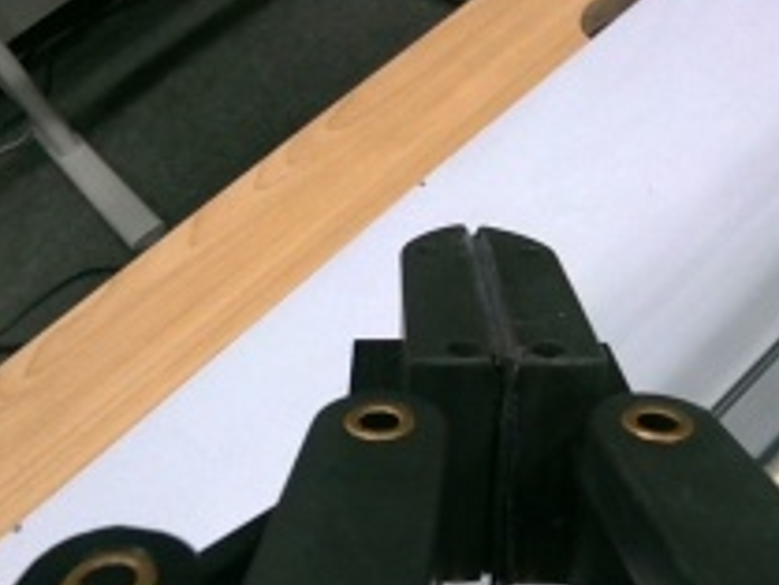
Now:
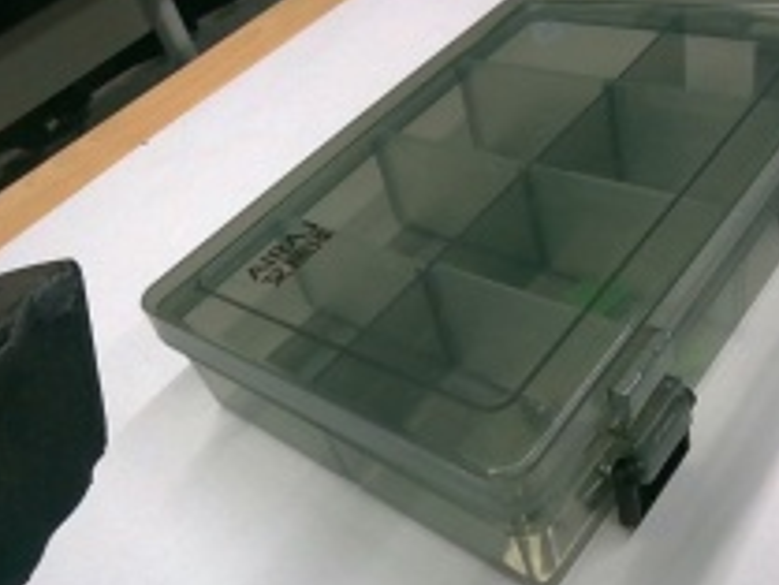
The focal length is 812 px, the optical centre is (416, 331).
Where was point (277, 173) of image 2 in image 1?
[617, 282]
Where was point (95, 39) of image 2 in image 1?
out of view
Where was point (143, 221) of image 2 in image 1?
hidden
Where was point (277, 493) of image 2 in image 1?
out of view
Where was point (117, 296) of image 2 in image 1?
hidden
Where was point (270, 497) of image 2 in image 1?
out of view
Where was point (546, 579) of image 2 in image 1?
out of view
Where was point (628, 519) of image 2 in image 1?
out of view
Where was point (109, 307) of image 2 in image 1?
hidden
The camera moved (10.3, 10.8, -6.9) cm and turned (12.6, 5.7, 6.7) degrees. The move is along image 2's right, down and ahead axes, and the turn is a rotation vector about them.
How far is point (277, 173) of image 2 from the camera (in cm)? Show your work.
In image 1: (617, 282)
Lens distortion: small
Without the rotation = (617, 282) rotated by (-12.6, -5.7, -6.7) degrees = (538, 442)
Shift in y = 442 - 173 = 269 px
Pixels from centre = 442 - 331 = 111 px
Depth = (focal length * move down - pixels from centre * move ahead) / shift = (812 * 10.8 - 111 * (-6.9)) / 269 = (8769.6 - (-765.9)) / 269 = 9535.5 / 269 = 35.4 cm
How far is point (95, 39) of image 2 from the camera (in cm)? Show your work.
In image 1: out of view, so can't triangulate
Estimated depth ≈ 171.7 cm
